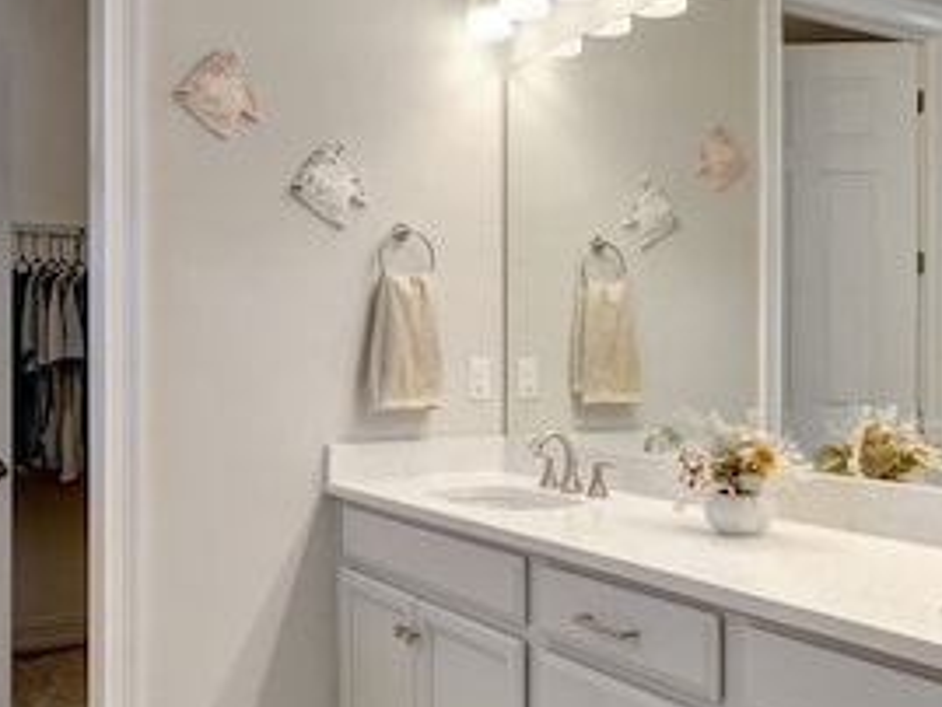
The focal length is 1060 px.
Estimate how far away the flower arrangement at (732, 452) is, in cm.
197.9
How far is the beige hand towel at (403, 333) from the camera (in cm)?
274.6
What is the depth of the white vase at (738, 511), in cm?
196.9
